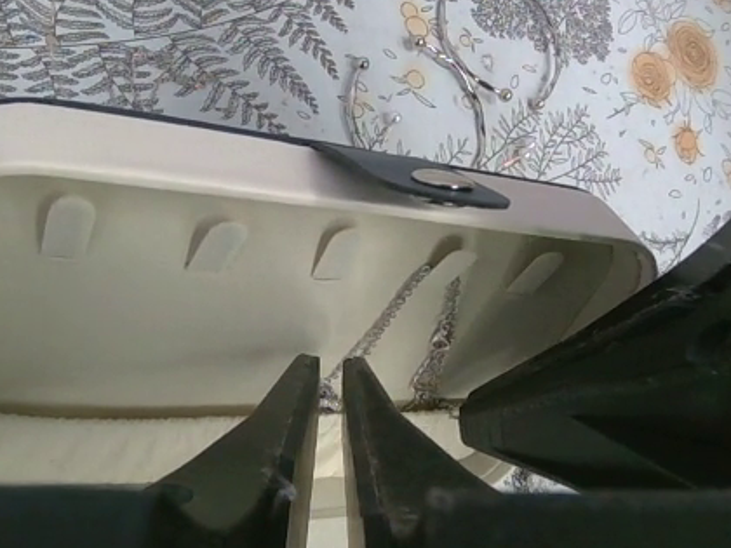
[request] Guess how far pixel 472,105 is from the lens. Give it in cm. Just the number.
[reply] 29.1
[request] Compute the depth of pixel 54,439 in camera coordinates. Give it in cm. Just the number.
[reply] 14.1
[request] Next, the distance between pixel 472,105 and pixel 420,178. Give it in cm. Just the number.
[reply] 18.0
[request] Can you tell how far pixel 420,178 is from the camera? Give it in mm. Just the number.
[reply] 123
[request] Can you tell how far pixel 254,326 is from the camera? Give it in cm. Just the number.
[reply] 14.3
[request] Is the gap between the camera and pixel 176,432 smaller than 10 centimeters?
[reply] no
